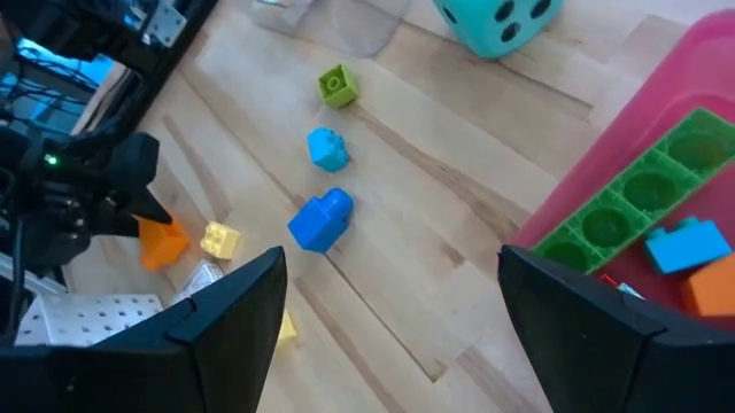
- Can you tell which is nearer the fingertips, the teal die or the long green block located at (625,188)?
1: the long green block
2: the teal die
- 1
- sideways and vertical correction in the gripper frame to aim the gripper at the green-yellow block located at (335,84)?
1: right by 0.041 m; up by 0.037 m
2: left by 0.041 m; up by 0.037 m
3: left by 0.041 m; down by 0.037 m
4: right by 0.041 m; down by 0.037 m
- 2
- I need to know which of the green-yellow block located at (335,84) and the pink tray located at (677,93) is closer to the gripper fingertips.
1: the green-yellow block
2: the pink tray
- 2
